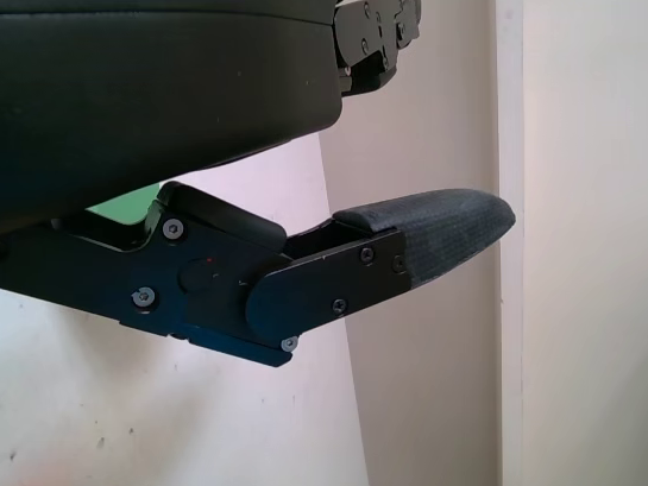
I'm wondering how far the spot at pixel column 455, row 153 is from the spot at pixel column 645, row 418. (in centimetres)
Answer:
45.0 centimetres
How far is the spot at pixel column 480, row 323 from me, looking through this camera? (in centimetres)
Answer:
65.4 centimetres
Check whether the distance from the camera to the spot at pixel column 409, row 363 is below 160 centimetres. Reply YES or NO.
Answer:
YES
